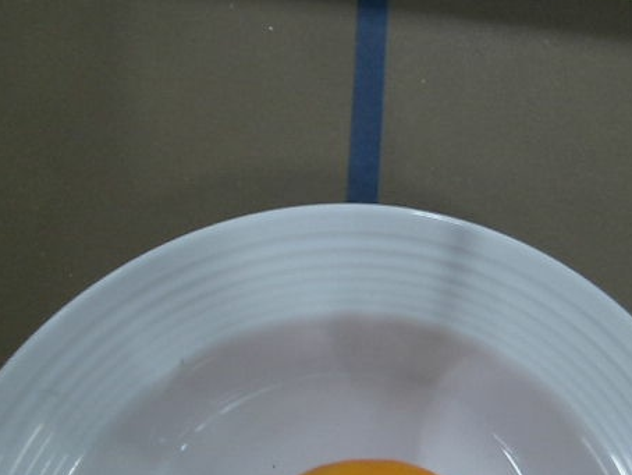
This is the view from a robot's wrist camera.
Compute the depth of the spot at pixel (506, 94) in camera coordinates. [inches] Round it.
8 inches

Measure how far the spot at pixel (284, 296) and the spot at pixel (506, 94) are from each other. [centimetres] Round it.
10 centimetres

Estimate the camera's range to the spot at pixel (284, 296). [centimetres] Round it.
18 centimetres

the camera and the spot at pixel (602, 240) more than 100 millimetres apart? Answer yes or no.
yes

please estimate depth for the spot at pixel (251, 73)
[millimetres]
203 millimetres

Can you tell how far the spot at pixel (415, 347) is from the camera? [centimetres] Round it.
18 centimetres

